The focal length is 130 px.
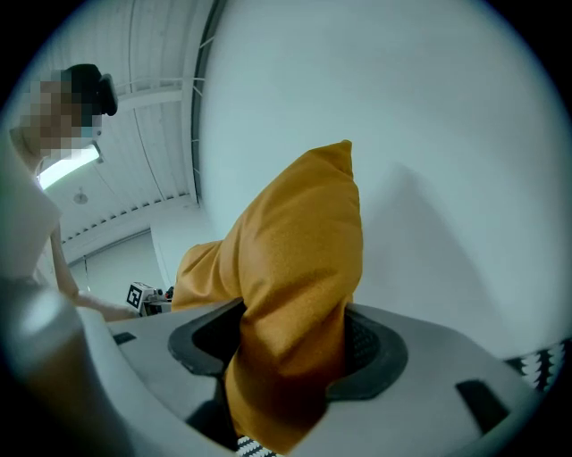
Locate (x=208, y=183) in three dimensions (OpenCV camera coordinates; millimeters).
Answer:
(-804, -495, 1262)

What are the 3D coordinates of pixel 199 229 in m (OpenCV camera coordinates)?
(-1.528, -0.015, 2.175)

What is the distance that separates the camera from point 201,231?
85.96 inches

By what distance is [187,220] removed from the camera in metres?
2.123

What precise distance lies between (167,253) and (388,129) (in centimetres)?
271.6

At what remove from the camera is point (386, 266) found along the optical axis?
0.204 meters

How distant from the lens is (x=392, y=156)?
149mm

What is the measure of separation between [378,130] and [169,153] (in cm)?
224.6

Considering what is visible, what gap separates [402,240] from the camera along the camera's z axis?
17.3 centimetres

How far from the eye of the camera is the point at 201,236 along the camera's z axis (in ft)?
7.046

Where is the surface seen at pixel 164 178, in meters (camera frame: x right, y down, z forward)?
(-1.881, -0.816, 1.597)

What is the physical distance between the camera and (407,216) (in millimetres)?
159

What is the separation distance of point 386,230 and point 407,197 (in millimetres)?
62

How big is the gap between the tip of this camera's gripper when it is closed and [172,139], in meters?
2.126

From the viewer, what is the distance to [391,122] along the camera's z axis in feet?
0.429

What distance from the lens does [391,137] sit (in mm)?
139

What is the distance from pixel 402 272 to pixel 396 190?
0.447 ft

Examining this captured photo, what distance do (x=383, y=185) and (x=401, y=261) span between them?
0.414ft

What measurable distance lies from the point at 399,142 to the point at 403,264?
7.38 inches
